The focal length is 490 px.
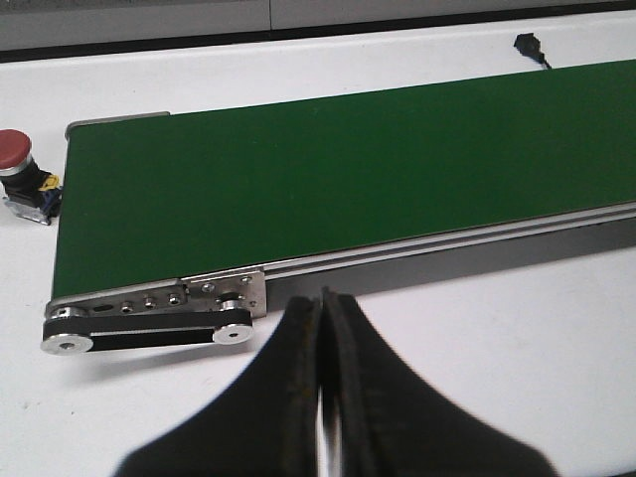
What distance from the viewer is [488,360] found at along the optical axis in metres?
0.35

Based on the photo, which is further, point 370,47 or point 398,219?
point 370,47

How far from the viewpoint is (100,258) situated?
31.3 centimetres

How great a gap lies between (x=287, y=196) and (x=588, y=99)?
0.27m

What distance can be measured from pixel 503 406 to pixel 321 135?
234 mm

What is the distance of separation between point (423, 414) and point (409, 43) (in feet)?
1.83

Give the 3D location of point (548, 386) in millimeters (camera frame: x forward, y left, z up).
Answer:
(342, -159, -118)

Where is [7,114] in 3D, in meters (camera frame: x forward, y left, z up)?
(0.483, 0.306, 0.100)

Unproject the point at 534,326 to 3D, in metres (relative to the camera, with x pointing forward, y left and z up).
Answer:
(0.367, -0.161, -0.082)

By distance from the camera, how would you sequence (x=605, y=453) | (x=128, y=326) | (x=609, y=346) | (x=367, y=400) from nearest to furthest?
(x=367, y=400)
(x=128, y=326)
(x=605, y=453)
(x=609, y=346)

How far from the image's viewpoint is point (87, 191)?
34.5cm

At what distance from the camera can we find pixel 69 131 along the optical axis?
383mm

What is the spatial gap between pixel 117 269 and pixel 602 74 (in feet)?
1.41

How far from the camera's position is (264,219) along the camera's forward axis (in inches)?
13.21

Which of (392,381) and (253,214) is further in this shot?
(253,214)

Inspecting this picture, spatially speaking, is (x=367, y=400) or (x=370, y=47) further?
(x=370, y=47)

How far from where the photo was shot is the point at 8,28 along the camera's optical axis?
508mm

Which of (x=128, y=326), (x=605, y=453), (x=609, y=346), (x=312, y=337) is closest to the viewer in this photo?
(x=312, y=337)

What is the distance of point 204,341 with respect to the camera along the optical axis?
1.076 feet

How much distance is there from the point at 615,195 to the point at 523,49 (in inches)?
10.87

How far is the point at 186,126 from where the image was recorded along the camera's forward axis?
0.39m

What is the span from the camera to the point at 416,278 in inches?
15.28

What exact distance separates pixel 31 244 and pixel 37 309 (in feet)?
0.20
